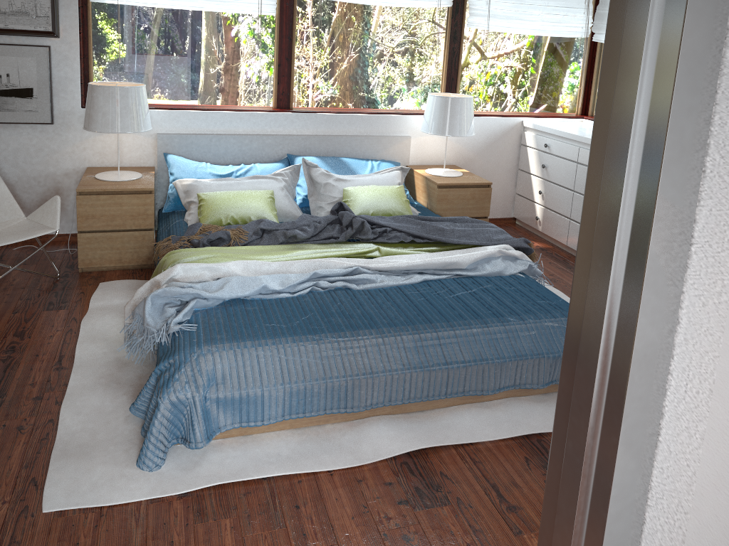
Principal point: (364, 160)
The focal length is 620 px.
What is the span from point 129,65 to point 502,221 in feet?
10.4

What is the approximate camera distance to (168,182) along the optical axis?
14.2ft

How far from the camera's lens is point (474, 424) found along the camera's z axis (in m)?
2.42

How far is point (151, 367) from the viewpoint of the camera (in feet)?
8.76

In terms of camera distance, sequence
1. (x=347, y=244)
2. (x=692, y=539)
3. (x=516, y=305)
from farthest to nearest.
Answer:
(x=347, y=244), (x=516, y=305), (x=692, y=539)

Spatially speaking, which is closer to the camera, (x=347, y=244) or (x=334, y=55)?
(x=347, y=244)

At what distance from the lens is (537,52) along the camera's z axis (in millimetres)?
5212

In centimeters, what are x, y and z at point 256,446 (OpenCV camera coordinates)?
(-39, 103, 223)

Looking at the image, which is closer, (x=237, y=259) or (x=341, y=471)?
(x=341, y=471)

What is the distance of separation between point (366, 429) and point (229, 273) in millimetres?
946

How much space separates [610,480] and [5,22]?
4222 mm

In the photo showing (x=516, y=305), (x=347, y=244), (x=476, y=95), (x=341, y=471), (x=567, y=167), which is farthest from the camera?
(x=476, y=95)

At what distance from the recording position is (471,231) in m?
3.49

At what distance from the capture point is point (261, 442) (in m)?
2.25

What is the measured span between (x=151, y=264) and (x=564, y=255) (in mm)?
2862

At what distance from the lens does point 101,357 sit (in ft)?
8.97

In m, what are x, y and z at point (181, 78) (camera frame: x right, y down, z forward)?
(-1.29, -0.58, 4.38)

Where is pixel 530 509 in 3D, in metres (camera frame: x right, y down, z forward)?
(0.54, 1.14, 2.02)

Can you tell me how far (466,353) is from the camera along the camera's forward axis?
254 centimetres

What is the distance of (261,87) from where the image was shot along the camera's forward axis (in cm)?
456

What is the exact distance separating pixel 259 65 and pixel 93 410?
8.98 ft

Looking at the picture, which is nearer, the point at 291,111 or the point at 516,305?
the point at 516,305

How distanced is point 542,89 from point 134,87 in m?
3.30
